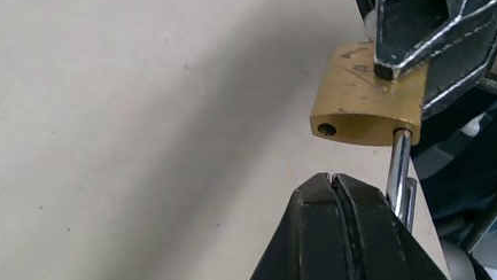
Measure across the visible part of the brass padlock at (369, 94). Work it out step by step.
Real span ≈ 2.2 cm
Edge pixels: (319, 89), (422, 100)
Span in pixels = sqrt((422 - 319)^2 + (100 - 89)^2) = 104 px
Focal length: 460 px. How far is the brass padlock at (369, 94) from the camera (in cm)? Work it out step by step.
Distance = focal length * real span / span in pixels = 460 * 2.2 / 104 = 9.7 cm
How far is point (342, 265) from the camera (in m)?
0.066
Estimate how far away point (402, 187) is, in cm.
9.1
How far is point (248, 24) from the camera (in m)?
0.314
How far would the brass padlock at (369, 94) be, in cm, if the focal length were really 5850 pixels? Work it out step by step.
Distance = focal length * real span / span in pixels = 5850 * 2.2 / 104 = 123.8 cm
